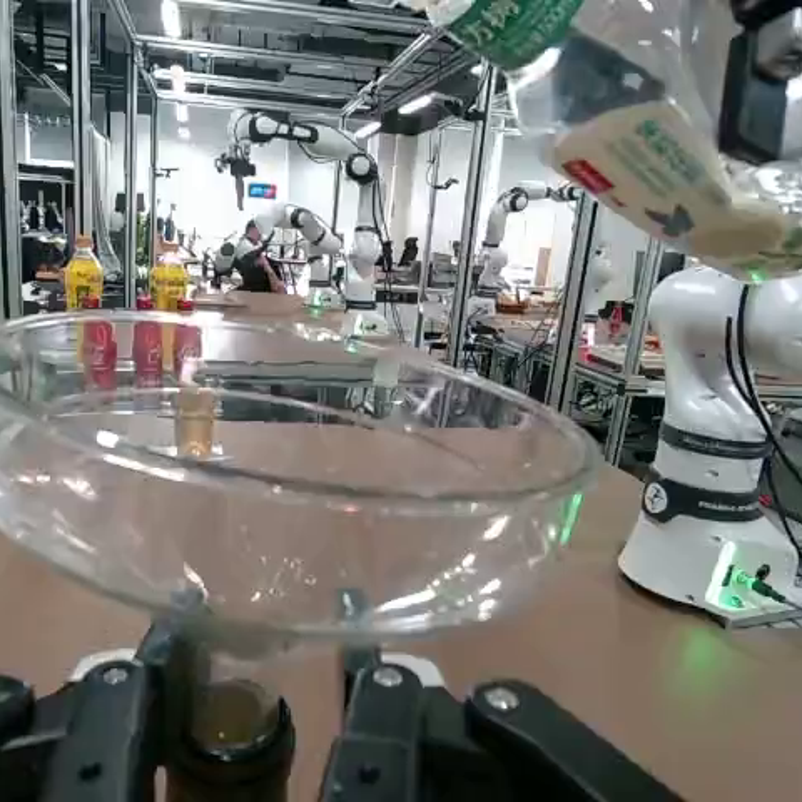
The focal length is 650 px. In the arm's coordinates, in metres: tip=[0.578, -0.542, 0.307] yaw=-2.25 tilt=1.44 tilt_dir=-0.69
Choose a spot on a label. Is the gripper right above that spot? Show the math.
Label: pixel (510, 32)
Where the gripper would land: (270, 663)
Offset right in the image ≈ 0.079 m
Offset up in the image ≈ 0.155 m
Image right, in the arm's axes = (cos(yaw), sin(yaw)) = (cos(-2.25), sin(-2.25)) = (-0.628, -0.778)
Image up, in the arm's axes = (-sin(yaw), cos(yaw)) = (0.778, -0.628)
Move = offset right × image right + offset up × image up = 0.079 × (-0.628, -0.778) + 0.155 × (0.778, -0.628) = (0.071, -0.159) m
New position = tip + move = (0.578, -0.542) + (0.071, -0.159) = (0.649, -0.701) m
Distance to move = √(0.071² + (-0.159)²) = 0.174 m
Lined up (within 0.02 m)? 0.174 ≥ 0.02, so no
